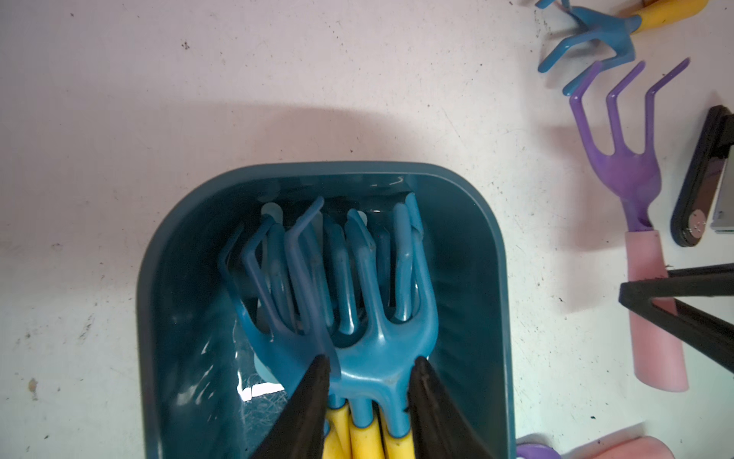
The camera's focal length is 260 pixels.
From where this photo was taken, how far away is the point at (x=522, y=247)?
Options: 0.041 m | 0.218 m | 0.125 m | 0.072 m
0.218 m
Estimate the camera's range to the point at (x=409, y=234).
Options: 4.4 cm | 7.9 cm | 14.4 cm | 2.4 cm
14.4 cm
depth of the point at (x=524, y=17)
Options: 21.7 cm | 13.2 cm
21.7 cm
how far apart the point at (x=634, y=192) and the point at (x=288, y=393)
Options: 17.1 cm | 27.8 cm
27.8 cm
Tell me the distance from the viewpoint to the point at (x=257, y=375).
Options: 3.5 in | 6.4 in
6.4 in
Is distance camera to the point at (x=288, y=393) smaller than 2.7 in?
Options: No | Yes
No
